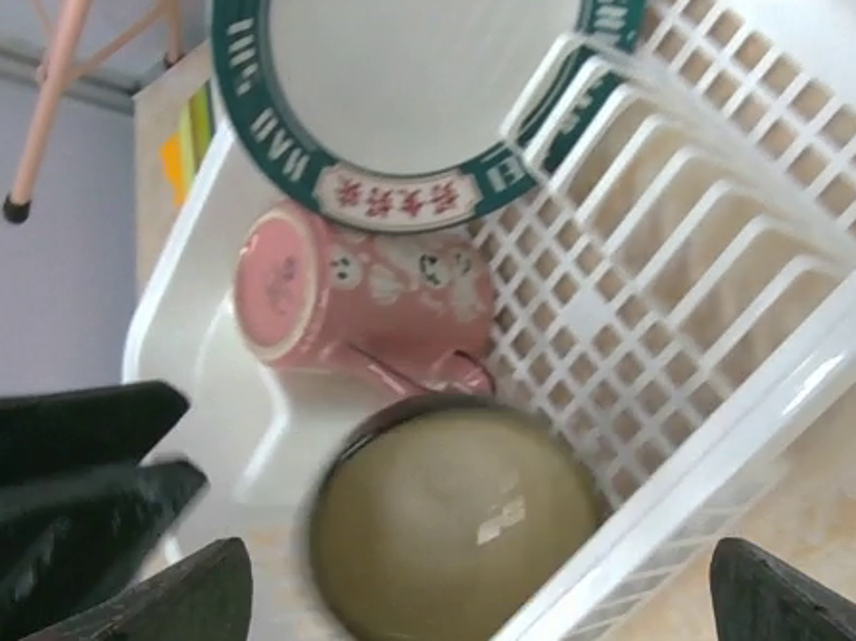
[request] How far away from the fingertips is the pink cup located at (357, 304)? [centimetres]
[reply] Roughly 27.3 cm.
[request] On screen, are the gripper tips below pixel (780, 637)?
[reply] No.
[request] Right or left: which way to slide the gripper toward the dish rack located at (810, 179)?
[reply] Right.
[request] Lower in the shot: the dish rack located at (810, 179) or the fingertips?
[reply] The fingertips.
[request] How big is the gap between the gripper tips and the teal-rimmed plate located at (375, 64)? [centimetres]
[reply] Roughly 29.3 cm.
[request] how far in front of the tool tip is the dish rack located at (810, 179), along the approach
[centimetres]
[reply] Roughly 23.2 cm.
